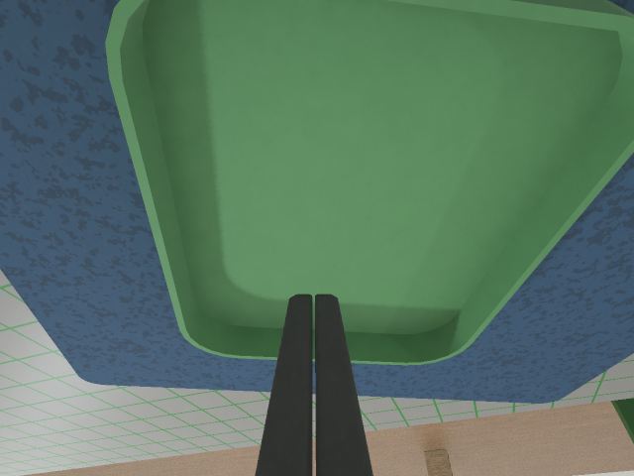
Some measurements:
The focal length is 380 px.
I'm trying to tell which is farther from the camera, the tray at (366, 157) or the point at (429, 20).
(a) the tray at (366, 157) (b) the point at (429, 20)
(a)

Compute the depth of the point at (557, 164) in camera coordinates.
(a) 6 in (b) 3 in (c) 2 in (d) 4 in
(a)

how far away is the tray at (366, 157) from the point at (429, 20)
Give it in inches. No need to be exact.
2 in.

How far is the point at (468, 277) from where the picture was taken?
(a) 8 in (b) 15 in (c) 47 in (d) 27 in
(a)

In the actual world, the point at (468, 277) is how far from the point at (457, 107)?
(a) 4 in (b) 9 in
(a)

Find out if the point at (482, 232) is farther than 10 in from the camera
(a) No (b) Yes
(a)

